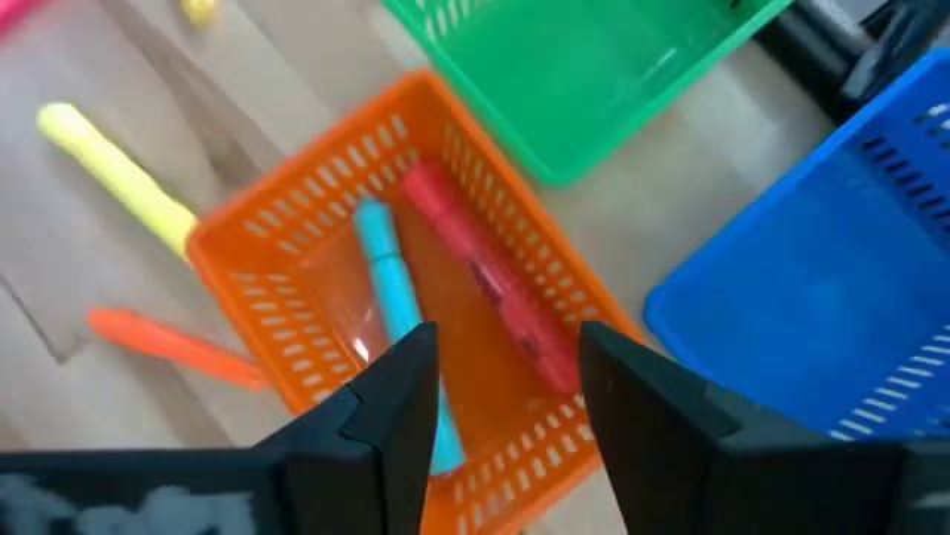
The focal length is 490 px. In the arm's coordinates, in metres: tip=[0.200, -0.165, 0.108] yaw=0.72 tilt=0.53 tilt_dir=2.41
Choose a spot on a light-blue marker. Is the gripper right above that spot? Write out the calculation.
Light-blue marker: at (397, 311)
Where the gripper would land: (511, 344)
Gap right in the picture ≈ -0.048 m
Gap up in the picture ≈ 0.013 m
Picture right, in the arm's axes = (cos(yaw), sin(yaw)) = (cos(0.72), sin(0.72)) = (0.752, 0.659)
Picture up, in the arm's axes = (-sin(yaw), cos(yaw)) = (-0.659, 0.752)
Move = gap right × picture right + gap up × picture up = -0.048 × (0.752, 0.659) + 0.013 × (-0.659, 0.752) = (-0.045, -0.022) m
New position = tip + move = (0.200, -0.165) + (-0.045, -0.022) = (0.155, -0.187) m
Length of the move = √((-0.045)² + (-0.022)²) = 0.050 m
Lined up (within 0.02 m)? 0.050 ≥ 0.02, so no
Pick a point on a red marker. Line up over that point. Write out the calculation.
Red marker: at (490, 290)
Where the gripper would land: (511, 344)
Gap right in the picture ≈ -0.009 m
Gap up in the picture ≈ 0.023 m
Picture right, in the arm's axes = (cos(yaw), sin(yaw)) = (cos(0.72), sin(0.72)) = (0.752, 0.659)
Picture up, in the arm's axes = (-sin(yaw), cos(yaw)) = (-0.659, 0.752)
Move = gap right × picture right + gap up × picture up = -0.009 × (0.752, 0.659) + 0.023 × (-0.659, 0.752) = (-0.022, 0.011) m
New position = tip + move = (0.200, -0.165) + (-0.022, 0.011) = (0.178, -0.154) m
Length of the move = √((-0.022)² + 0.011²) = 0.025 m
Lined up to begin with (within 0.02 m)? 0.025 ≥ 0.02, so no
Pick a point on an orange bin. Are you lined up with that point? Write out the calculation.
Orange bin: at (254, 223)
Where the gripper would land: (511, 344)
Gap right in the picture ≈ -0.099 m
Gap up in the picture ≈ 0.045 m
Picture right, in the arm's axes = (cos(yaw), sin(yaw)) = (cos(0.72), sin(0.72)) = (0.752, 0.659)
Picture up, in the arm's axes = (-sin(yaw), cos(yaw)) = (-0.659, 0.752)
Move = gap right × picture right + gap up × picture up = -0.099 × (0.752, 0.659) + 0.045 × (-0.659, 0.752) = (-0.104, -0.031) m
New position = tip + move = (0.200, -0.165) + (-0.104, -0.031) = (0.096, -0.196) m
Length of the move = √((-0.104)² + (-0.031)²) = 0.109 m
Lined up (within 0.02 m)? 0.109 ≥ 0.02, so no
